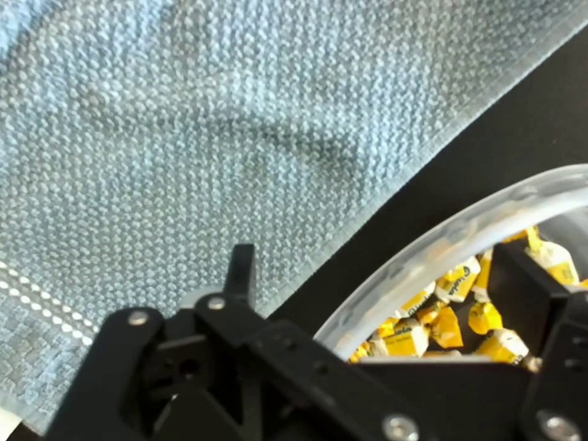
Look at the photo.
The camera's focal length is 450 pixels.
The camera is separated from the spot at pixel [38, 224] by 19.8 centimetres.
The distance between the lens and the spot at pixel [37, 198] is 19.4 centimetres.
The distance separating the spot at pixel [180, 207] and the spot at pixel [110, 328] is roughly 9.8 centimetres.
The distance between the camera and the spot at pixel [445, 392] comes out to 8.8 centimetres.
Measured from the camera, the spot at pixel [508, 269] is 15.1 centimetres away.
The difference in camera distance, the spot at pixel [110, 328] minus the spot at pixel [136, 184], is -9.0 centimetres.
